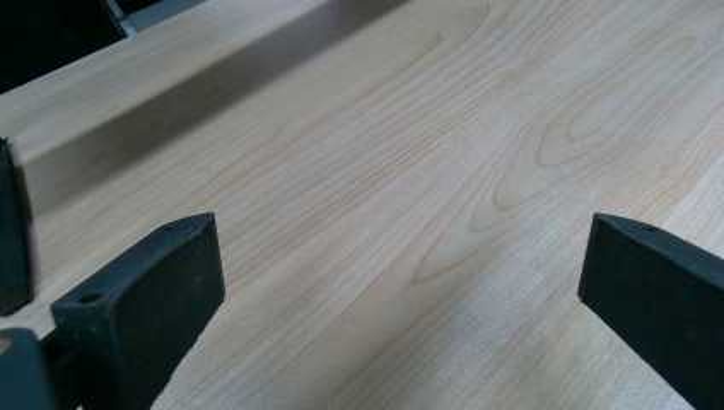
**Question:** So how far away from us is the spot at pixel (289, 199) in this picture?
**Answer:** The camera is 289 mm from the spot at pixel (289, 199).

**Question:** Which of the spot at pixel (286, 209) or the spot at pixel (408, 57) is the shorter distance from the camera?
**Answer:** The spot at pixel (286, 209) is in front.

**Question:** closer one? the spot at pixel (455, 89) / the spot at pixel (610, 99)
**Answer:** The spot at pixel (610, 99), it seems.

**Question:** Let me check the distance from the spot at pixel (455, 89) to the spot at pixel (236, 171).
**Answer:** Close to 209 mm.

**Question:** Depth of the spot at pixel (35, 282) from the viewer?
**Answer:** It's about 288 mm away.

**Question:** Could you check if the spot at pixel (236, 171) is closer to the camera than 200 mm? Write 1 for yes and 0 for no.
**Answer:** 0

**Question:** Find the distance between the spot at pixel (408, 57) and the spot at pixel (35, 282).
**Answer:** Close to 388 mm.

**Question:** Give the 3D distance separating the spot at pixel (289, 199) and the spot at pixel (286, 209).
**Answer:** Looks like 10 mm.

